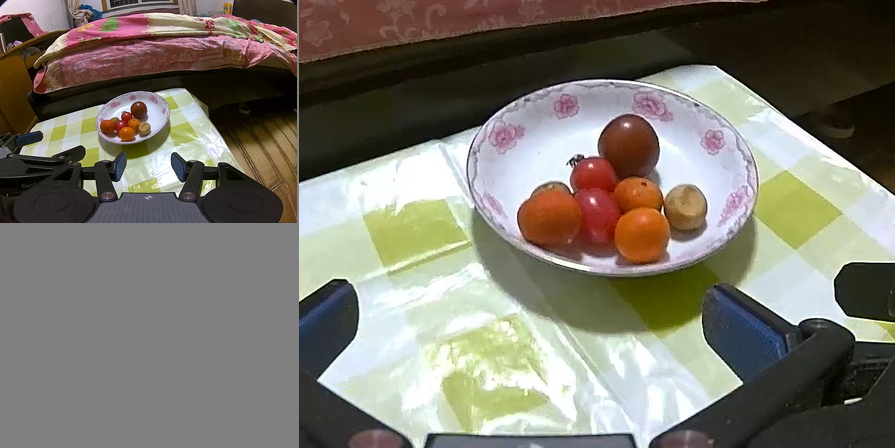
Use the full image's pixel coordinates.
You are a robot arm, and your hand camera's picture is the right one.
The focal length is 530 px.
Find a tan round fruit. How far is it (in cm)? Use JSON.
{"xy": [687, 206], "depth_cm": 30.2}
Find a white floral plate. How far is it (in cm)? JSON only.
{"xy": [717, 141], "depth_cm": 35.1}
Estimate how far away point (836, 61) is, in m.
0.57
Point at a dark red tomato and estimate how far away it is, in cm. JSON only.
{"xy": [629, 144], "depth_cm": 33.5}
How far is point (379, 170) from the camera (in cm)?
37.0
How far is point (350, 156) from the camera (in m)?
0.38
